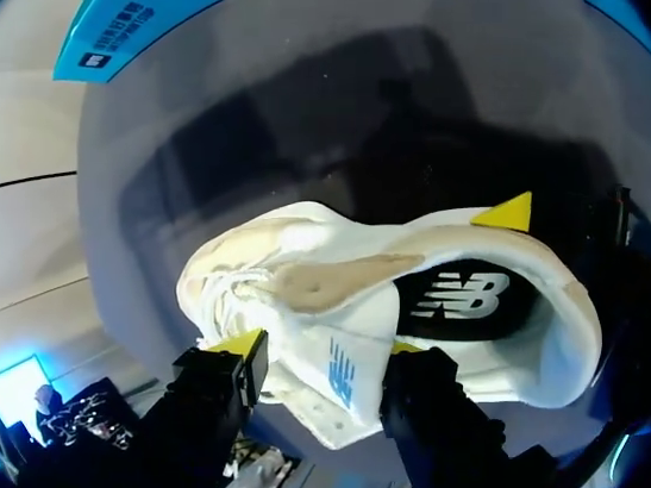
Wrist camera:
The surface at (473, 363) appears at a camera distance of 11.0 cm.
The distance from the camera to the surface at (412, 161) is 15.7 cm.
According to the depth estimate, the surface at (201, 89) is 20.2 cm from the camera.
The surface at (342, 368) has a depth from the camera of 8.5 cm.
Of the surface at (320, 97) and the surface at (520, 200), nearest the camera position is the surface at (520, 200).
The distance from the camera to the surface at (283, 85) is 17.4 cm.
